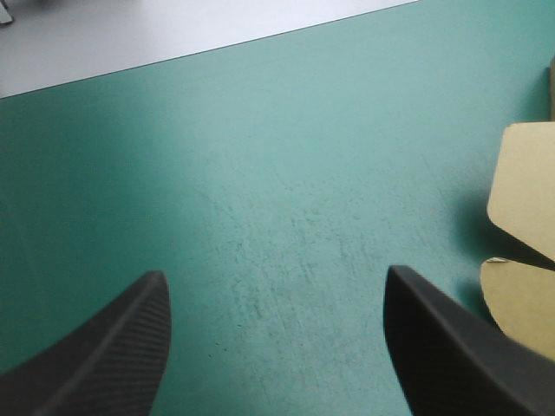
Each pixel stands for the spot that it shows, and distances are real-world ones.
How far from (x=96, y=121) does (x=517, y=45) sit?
2.084 ft

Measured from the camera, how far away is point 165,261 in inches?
19.54

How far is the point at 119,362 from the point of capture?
85 mm

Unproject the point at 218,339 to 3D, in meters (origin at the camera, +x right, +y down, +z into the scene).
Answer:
(-0.059, 0.162, 0.455)

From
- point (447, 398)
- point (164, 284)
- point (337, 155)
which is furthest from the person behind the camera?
point (337, 155)

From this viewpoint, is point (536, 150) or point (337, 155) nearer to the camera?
point (536, 150)

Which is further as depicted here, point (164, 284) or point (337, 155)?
point (337, 155)

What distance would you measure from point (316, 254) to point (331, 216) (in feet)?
0.18

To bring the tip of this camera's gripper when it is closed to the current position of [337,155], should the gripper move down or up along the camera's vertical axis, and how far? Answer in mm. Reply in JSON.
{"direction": "up", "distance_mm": 73}

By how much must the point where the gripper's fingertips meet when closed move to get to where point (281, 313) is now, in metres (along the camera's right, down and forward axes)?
(0.006, 0.107, 0.349)

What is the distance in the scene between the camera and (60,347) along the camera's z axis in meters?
0.08

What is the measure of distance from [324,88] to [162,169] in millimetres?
258

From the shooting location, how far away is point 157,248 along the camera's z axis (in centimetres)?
50.4

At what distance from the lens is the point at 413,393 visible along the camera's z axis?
0.10 m

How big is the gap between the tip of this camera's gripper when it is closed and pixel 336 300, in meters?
0.37

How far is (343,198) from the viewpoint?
0.54m

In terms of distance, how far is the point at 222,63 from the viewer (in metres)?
0.65

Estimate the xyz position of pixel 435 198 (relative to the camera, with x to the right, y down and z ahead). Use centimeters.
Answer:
(20.1, 1.5, 53.7)

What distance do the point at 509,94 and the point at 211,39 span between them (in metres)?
0.45

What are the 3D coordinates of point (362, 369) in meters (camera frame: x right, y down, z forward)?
(0.091, 0.187, 0.442)

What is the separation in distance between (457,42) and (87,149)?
1.864ft

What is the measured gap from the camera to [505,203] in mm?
456

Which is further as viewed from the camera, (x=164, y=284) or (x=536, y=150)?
(x=536, y=150)

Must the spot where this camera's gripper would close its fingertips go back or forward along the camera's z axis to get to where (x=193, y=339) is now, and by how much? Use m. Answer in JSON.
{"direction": "forward", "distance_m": 0.335}

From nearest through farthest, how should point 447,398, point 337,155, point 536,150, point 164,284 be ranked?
point 447,398
point 164,284
point 536,150
point 337,155

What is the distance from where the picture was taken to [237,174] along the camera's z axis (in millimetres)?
555

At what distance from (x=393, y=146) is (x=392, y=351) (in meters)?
0.49
